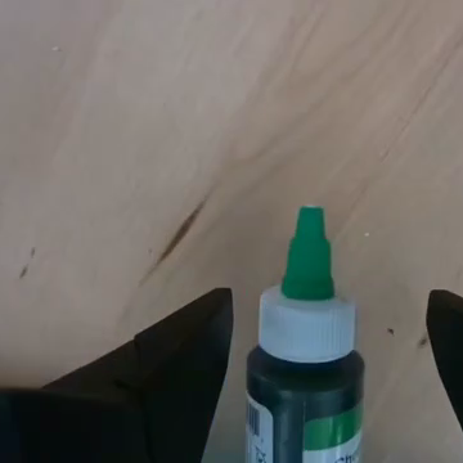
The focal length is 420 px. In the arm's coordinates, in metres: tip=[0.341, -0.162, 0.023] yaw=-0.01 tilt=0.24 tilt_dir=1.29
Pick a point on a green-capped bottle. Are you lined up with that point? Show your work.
Green-capped bottle: pixel (306, 347)
Going straight down, the gripper lands at: (329, 308)
Gap right in the image ≈ -0.007 m
Gap up in the image ≈ -0.007 m
Image right, in the arm's axes = (cos(yaw), sin(yaw)) = (cos(-0.01), sin(-0.01)) = (1.000, -0.010)
Image up, in the arm's axes = (-sin(yaw), cos(yaw)) = (0.010, 1.000)
Move = gap right · image right + gap up · image up = -0.007 · (1.000, -0.010) + (-0.007) · (0.010, 1.000) = (-0.007, -0.007) m
Target = tip + move = (0.341, -0.162) + (-0.007, -0.007) = (0.334, -0.169) m
Length of the move = √((-0.007)² + (-0.007)²) = 0.010 m
Lined up (within 0.02 m)? 0.010 < 0.02, so yes
